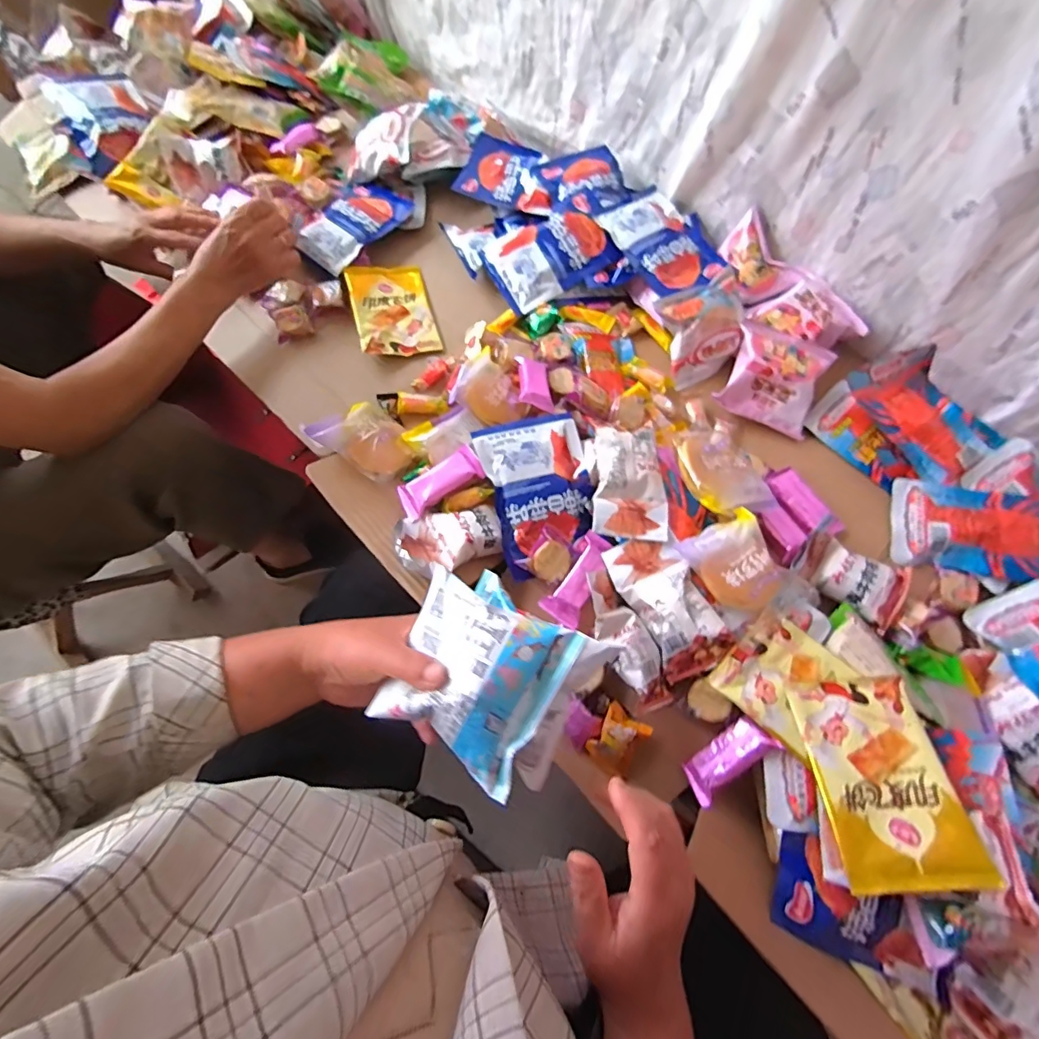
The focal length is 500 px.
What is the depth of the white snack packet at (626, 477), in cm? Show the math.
Edges: (642, 428), (642, 540)
Physical size ≈ 11.8 cm
Apparent size = 540 - 428 = 112 px
Depth = focal length · physical size / apparent size = 500 · 11.8 / 112 = 52.7 cm
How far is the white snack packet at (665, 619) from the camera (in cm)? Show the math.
Edges: (634, 540), (707, 672)
Physical size ≈ 14.5 cm
Apparent size = √((707 - 634)² + (672 - 540)²) = 151 px
Depth = focal length · physical size / apparent size = 500 · 14.5 / 151 = 48.0 cm
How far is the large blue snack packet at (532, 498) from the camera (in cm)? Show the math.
Edges: (511, 423), (558, 583)
Physical size ≈ 18.3 cm
Apparent size = √((558 - 511)² + (583 - 423)²) = 167 px
Depth = focal length · physical size / apparent size = 500 · 18.3 / 167 = 54.8 cm
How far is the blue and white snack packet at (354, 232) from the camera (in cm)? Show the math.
Edges: (310, 260), (395, 191)
Physical size ≈ 15.6 cm
Apparent size = √((395 - 310)² + (260 - 191)²) = 109 px
Depth = focal length · physical size / apparent size = 500 · 15.6 / 109 = 71.6 cm
